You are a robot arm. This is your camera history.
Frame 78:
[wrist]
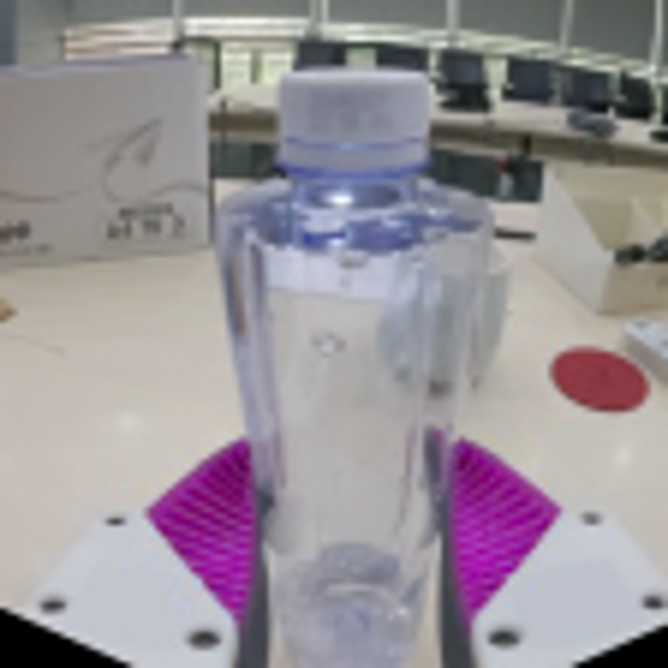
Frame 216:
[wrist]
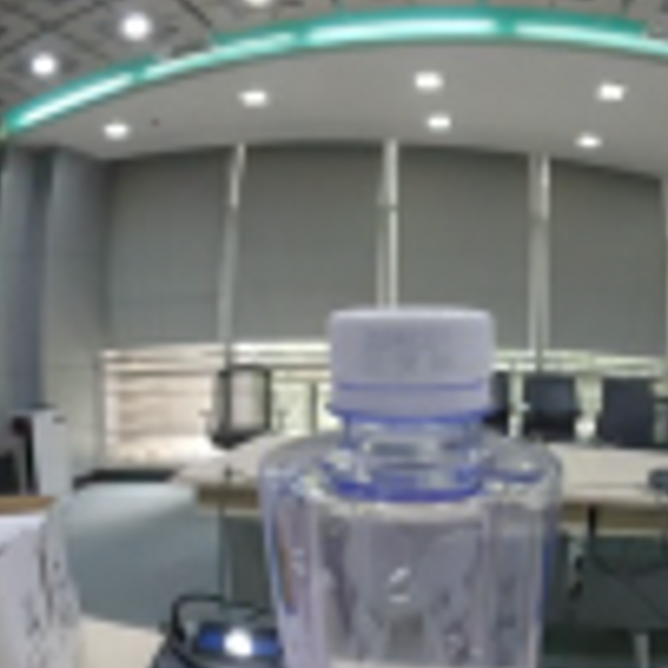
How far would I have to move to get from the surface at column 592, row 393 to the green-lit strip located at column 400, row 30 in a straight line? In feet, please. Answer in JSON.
{"estimate_ft": 11.9}
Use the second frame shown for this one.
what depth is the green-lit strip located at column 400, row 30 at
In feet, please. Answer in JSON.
{"estimate_ft": 10.6}
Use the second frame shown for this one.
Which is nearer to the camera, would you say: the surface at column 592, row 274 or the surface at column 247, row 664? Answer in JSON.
{"estimate": "surface at column 247, row 664"}
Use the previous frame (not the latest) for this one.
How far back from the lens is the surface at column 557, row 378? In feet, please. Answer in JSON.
{"estimate_ft": 1.3}
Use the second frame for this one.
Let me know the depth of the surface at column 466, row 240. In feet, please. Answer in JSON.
{"estimate_ft": 16.8}
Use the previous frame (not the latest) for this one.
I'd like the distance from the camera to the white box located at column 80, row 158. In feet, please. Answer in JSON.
{"estimate_ft": 1.6}
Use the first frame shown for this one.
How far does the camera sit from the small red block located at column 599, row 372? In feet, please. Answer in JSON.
{"estimate_ft": 1.3}
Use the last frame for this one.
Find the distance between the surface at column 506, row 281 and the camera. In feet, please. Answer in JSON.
{"estimate_ft": 16.6}
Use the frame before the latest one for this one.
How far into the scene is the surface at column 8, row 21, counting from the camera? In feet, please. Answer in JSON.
{"estimate_ft": 10.7}
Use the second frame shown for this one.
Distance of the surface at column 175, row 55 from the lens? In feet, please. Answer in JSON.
{"estimate_ft": 11.2}
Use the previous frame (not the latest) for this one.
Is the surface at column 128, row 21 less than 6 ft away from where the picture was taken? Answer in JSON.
{"estimate": false}
